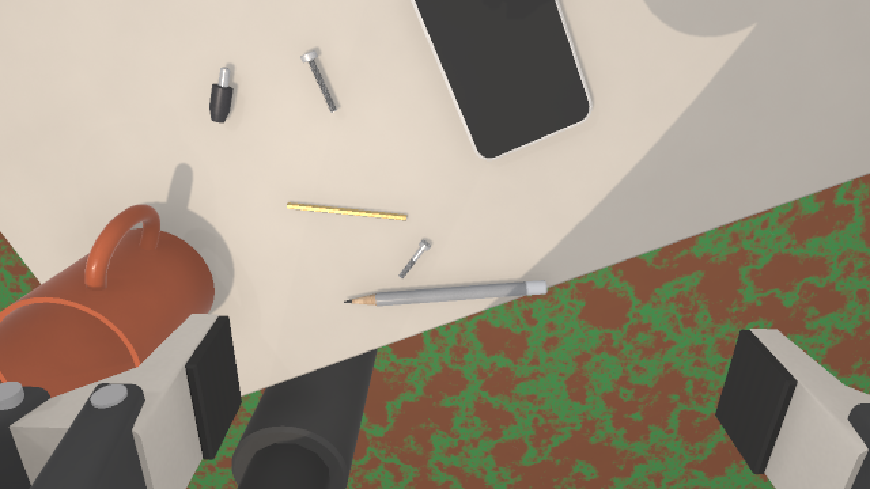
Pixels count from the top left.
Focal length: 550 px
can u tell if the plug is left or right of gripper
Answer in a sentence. Compared with the jaws, the plug is off to the left.
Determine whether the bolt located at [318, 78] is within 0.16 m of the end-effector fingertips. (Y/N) N
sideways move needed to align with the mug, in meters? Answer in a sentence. With respect to the gripper tips, the lateral displacement of the mug is 0.179 m left.
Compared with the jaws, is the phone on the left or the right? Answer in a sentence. In the photo, the phone is found to the right of the gripper.
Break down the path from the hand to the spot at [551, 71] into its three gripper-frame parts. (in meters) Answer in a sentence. In the tool frame, the spot at [551, 71] is offset from the fingertips by 0.055 m right, 0.027 m up and 0.237 m forward.
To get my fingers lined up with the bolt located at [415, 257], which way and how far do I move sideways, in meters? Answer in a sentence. The off-center distance of the bolt located at [415, 257] from the gripper centerline is 0.024 m left.
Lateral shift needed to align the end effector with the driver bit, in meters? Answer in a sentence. The side offset from the fingertips to the driver bit works out to 0.069 m left.
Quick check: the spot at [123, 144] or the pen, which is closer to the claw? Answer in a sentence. From the fingertips, the nearer of the spot at [123, 144] and the pen is the pen.
